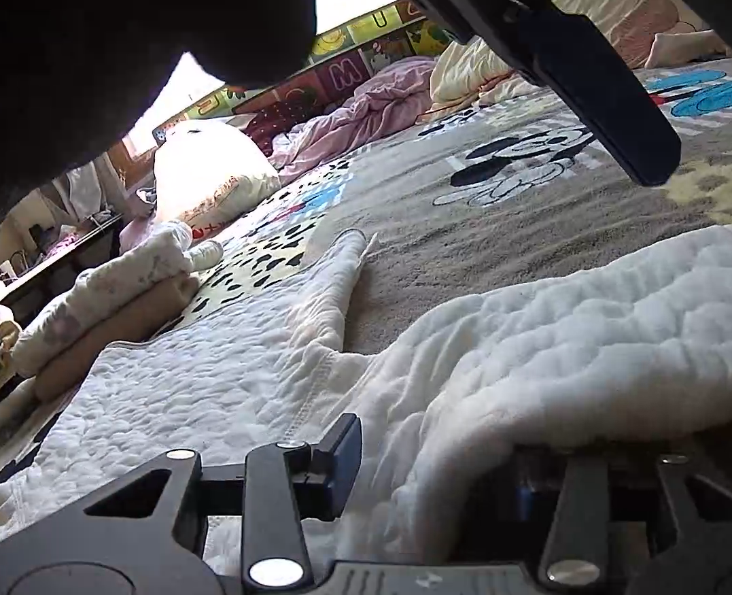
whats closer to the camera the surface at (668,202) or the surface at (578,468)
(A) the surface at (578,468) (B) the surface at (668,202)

A

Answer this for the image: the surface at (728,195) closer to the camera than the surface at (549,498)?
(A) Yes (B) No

B

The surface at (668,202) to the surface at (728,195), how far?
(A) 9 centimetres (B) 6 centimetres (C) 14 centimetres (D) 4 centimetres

D

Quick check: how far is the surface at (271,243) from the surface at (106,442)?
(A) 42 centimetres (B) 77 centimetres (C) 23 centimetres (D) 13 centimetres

A

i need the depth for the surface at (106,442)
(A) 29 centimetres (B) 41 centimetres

A

